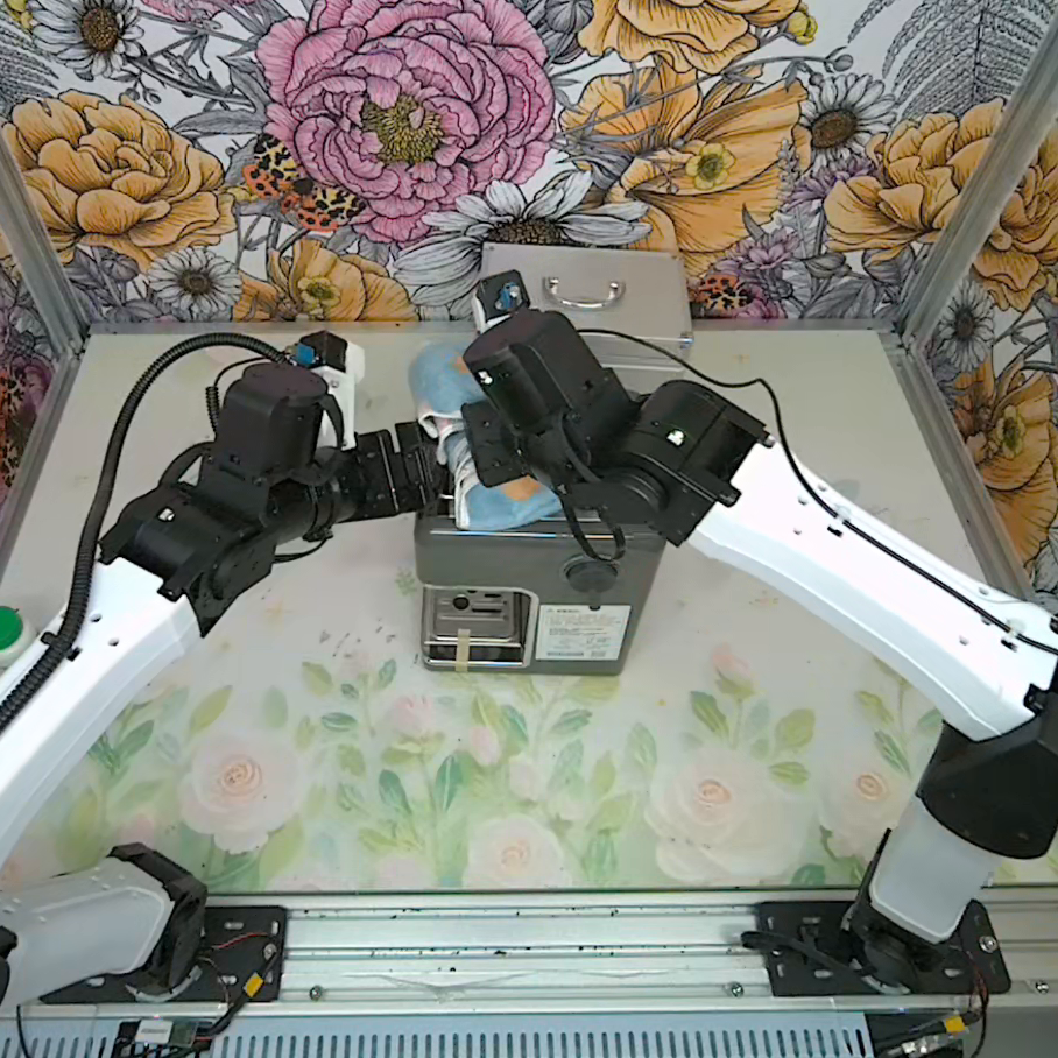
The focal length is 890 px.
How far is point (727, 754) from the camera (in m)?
0.873
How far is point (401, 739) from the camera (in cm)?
87.8
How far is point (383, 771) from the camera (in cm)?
85.9
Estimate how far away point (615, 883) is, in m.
0.795
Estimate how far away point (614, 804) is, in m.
0.838
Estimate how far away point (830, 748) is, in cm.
87.3
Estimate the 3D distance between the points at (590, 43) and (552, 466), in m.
0.608
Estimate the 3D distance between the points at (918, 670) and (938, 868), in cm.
20.9
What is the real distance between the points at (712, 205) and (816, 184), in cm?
12.6
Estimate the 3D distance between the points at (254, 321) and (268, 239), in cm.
15.3
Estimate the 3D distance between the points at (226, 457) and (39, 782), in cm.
20.6
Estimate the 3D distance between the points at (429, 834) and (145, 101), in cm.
83.7
